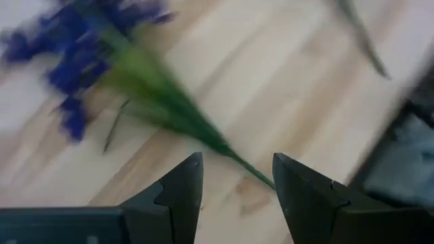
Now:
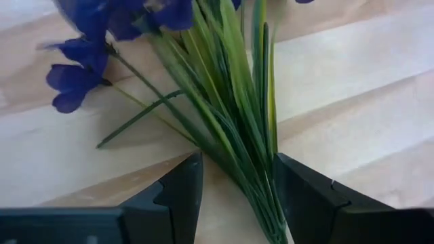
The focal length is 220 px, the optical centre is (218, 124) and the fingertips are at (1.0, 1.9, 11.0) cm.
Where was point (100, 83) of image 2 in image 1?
[88, 119]
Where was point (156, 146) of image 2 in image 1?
[138, 136]
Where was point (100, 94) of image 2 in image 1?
[91, 126]
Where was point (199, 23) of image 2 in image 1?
[117, 64]
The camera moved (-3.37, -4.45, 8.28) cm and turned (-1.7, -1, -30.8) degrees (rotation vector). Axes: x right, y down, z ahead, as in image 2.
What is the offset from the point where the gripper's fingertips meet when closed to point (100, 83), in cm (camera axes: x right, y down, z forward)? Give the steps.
In image 1: (88, 119)
Lens distortion: small
With the camera's turn undone = (88, 119) rotated by (1.7, 1, 30.8) degrees = (115, 48)
Shift in y = 48 - 83 = -35 px
Pixels from centre = 48 - 124 = -76 px
Depth = (focal length · move down - pixels from centre · move ahead) / shift = (220 · (-4.45) - (-76) · 8.28) / (-35) = (-979 - (-629.28)) / (-35) = -349.72 / (-35) = 10.0 cm
Right of the camera = (x - centre x) · depth / focal length = (100 - 218) · 10.0 / 220 = -5.4 cm
Down from the camera = (y - centre y) · depth / focal length = (83 - 124) · 10.0 / 220 = -1.9 cm
Offset = (right, down, depth) - fingertips = (-5.4, -1.9, 10.0) - (1.0, 1.9, 11.0) = (-6.4, -3.8, -1.0) cm
Between the fingers? no
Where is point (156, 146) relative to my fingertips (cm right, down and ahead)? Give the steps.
In image 1: (138, 136)
Lens distortion: small
With the camera's turn undone = (138, 136) rotated by (1.7, 1, 30.8) degrees = (149, 88)
Shift in y = 88 - 146 = -58 px
Pixels from centre = 88 - 124 = -36 px
Depth = (focal length · move down - pixels from centre · move ahead) / shift = (220 · (-4.45) - (-36) · 8.28) / (-58) = (-979 - (-298.08)) / (-58) = -680.92 / (-58) = 11.7 cm
Right of the camera = (x - centre x) · depth / focal length = (156 - 218) · 11.7 / 220 = -3.3 cm
Down from the camera = (y - centre y) · depth / focal length = (146 - 124) · 11.7 / 220 = 1.2 cm
Offset = (right, down, depth) - fingertips = (-3.3, 1.2, 11.7) - (1.0, 1.9, 11.0) = (-4.3, -0.7, 0.7) cm
Between the fingers? maybe
